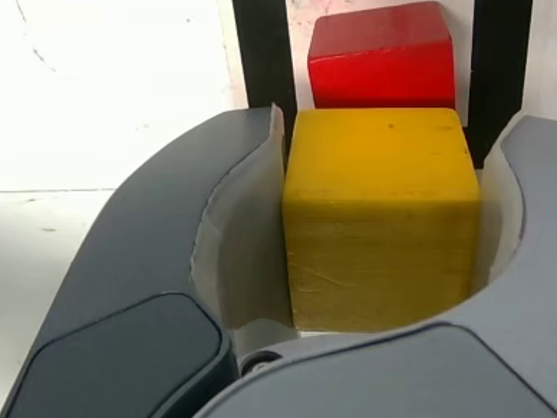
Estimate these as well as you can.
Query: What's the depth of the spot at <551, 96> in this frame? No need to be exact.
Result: approximately 19cm
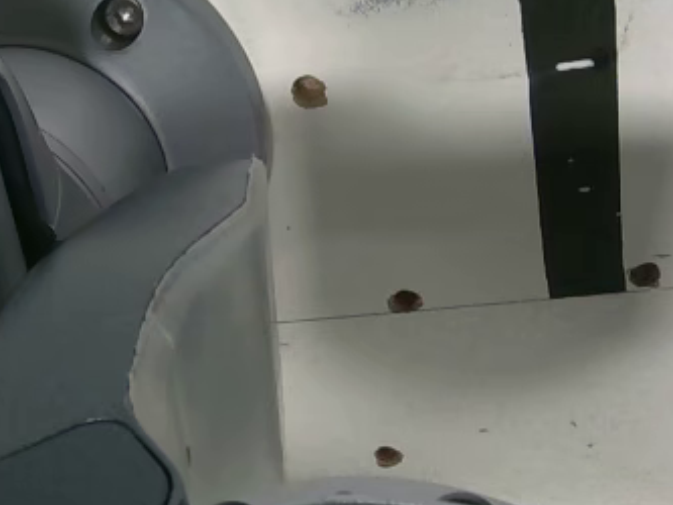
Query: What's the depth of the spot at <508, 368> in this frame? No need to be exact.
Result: approximately 25cm
